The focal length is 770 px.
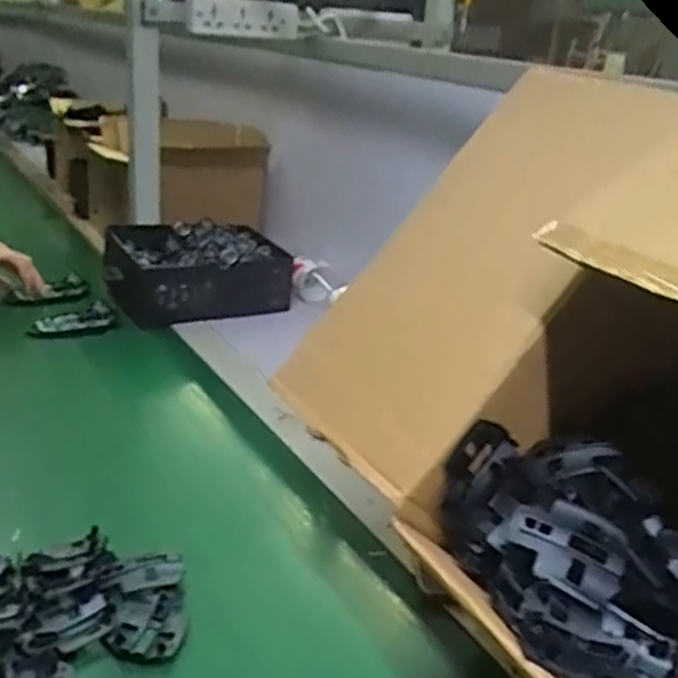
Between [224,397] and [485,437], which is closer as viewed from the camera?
[485,437]

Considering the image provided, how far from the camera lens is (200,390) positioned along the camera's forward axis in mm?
1091

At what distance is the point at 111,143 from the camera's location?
1.23 m

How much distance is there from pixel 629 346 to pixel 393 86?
808mm

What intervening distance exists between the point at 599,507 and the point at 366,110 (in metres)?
0.92

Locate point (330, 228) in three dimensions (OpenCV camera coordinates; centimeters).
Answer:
(-1.6, -20.3, 139.7)

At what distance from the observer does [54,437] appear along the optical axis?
0.97 meters

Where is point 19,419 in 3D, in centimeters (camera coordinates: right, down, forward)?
(-38.4, 9.6, 94.3)

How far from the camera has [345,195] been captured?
1.35m

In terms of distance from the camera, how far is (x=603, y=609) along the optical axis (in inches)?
16.48

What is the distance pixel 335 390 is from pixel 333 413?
0.076ft

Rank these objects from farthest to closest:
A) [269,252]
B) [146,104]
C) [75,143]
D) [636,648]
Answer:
1. [75,143]
2. [269,252]
3. [146,104]
4. [636,648]

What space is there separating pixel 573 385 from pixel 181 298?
24.46 inches

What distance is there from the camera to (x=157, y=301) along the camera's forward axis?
3.370 feet

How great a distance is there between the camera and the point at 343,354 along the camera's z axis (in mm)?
655

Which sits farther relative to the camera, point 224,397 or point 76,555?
point 224,397

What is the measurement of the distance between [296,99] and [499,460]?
83.2 cm

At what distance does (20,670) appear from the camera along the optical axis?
52.3 cm

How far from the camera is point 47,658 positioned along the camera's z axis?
0.54 metres

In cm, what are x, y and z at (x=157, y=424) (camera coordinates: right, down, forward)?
(-24.5, 11.6, 105.5)

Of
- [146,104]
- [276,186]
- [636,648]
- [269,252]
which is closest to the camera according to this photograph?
[636,648]

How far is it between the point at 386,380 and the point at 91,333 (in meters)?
0.49

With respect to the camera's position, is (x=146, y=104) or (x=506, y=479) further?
(x=146, y=104)
